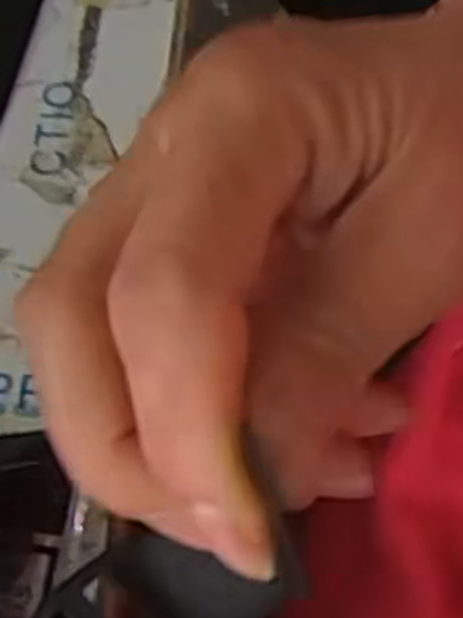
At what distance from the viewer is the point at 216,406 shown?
154 mm

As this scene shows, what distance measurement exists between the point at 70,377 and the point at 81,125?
0.229 metres

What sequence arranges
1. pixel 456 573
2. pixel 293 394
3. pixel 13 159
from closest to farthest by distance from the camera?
pixel 293 394 → pixel 456 573 → pixel 13 159

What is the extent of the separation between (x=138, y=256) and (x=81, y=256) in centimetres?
2.0

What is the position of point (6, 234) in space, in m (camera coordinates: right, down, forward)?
(-0.078, -0.026, 0.365)

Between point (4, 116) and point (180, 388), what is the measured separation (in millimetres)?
258

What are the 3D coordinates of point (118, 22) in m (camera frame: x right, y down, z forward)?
(-0.044, -0.110, 0.406)

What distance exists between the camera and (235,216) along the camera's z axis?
0.160 meters

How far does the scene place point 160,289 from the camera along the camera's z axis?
15.5 cm

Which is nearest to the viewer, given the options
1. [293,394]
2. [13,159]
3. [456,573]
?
[293,394]

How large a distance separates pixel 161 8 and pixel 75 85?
0.156 ft

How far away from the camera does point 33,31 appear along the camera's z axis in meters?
0.406

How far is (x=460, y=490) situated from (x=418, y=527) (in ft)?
0.062

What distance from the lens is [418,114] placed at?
0.583 ft

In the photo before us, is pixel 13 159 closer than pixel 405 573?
No

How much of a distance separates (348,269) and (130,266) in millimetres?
39

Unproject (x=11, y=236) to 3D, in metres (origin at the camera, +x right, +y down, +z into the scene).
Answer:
(-0.076, -0.025, 0.365)

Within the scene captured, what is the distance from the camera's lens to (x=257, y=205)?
0.162m

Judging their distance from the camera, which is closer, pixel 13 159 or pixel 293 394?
pixel 293 394

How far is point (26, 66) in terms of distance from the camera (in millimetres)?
396

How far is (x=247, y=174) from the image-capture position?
162 mm

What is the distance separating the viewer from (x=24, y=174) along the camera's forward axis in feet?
1.235

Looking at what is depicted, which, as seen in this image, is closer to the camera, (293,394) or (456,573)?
(293,394)
